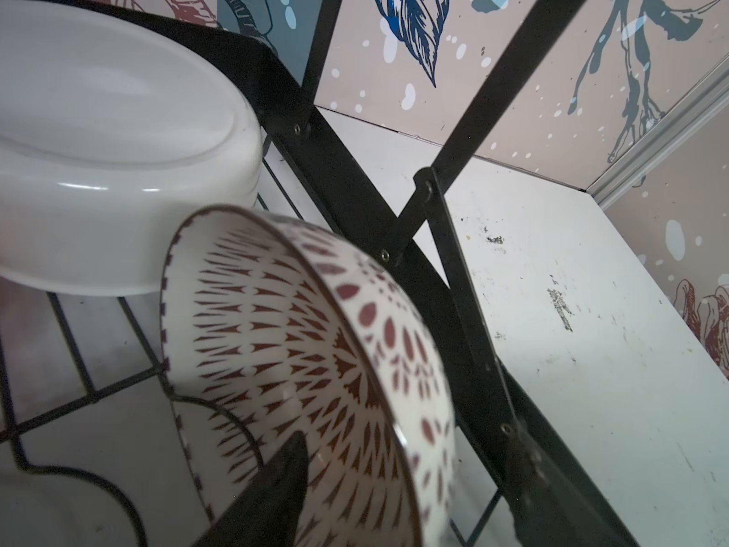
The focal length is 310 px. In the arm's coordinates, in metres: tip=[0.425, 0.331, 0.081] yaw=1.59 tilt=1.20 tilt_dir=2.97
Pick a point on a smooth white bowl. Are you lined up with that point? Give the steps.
Smooth white bowl: at (119, 133)
Spot straight below the gripper: (337, 479)
Gap right in the image ~ -0.110 m
Gap up in the image ~ 0.078 m
Image right, in the arm's axes = (cos(yaw), sin(yaw)) = (cos(1.59), sin(1.59)) = (-0.019, 1.000)
Image up, in the arm's axes = (-sin(yaw), cos(yaw)) = (-1.000, -0.019)
Move = gap right * image right + gap up * image up = -0.110 * (-0.019, 1.000) + 0.078 * (-1.000, -0.019) = (-0.076, -0.111) m
Target = tip + move = (0.425, 0.331) + (-0.076, -0.111) = (0.349, 0.220) m
Length of the move = sqrt((-0.076)**2 + (-0.111)**2) = 0.135 m
Lined up (within 0.02 m)? 0.135 >= 0.02, so no
